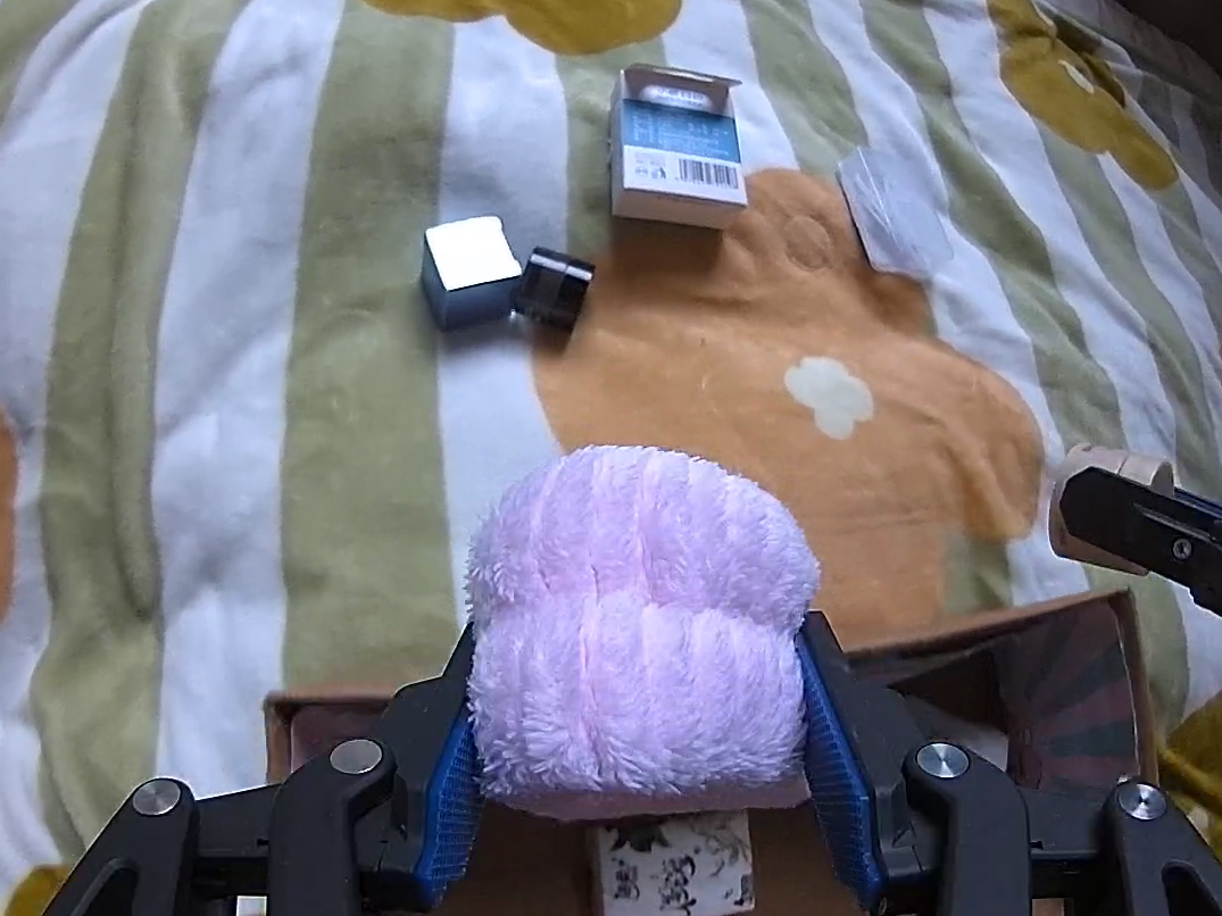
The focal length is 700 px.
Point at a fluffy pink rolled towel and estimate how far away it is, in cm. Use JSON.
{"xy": [638, 630], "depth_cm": 9.5}
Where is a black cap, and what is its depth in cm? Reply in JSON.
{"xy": [555, 294], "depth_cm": 31.9}
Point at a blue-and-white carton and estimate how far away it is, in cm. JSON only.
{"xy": [678, 147], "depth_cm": 33.7}
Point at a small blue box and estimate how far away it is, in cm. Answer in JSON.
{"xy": [462, 273], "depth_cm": 30.1}
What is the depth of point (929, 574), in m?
0.33
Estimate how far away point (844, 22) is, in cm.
48.4
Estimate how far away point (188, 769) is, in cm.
21.3
